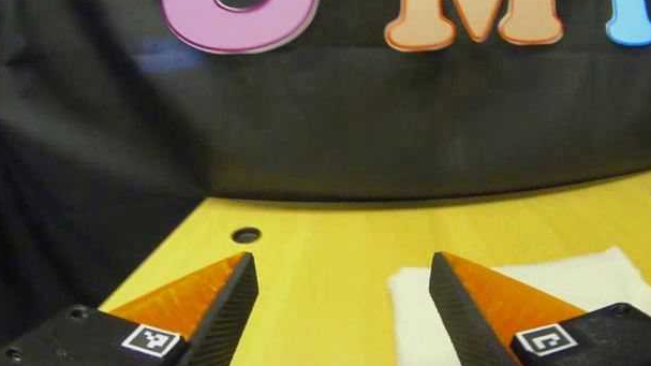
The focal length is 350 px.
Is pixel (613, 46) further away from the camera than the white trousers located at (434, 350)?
yes
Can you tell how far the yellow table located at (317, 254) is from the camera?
approximately 52.5 cm
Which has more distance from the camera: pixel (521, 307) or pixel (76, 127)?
pixel (76, 127)
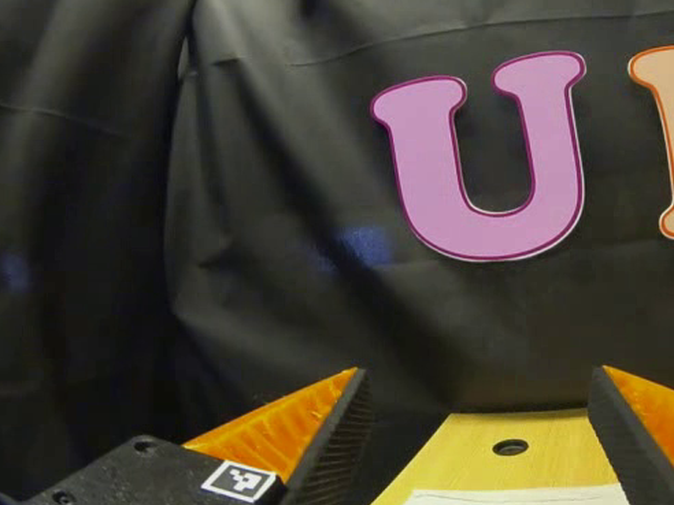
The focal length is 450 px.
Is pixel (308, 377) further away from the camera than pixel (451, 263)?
yes
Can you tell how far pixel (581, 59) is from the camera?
approximately 48.2 cm
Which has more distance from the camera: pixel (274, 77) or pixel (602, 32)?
pixel (274, 77)
